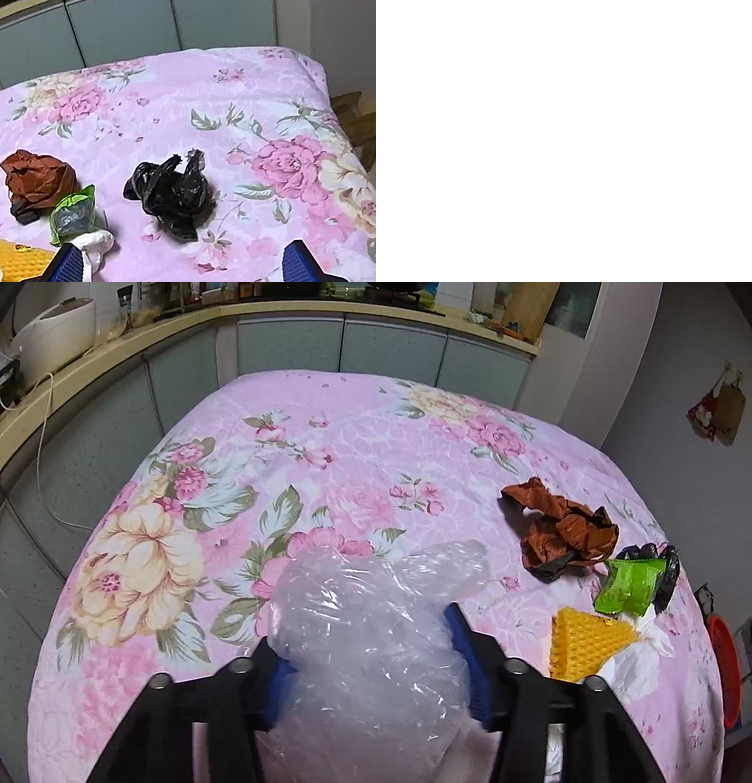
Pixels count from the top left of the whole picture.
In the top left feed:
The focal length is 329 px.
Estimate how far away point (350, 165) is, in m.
0.270
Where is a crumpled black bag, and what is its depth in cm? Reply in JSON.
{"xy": [176, 193], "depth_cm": 24.4}
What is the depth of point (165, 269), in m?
0.230
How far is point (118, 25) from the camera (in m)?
1.073
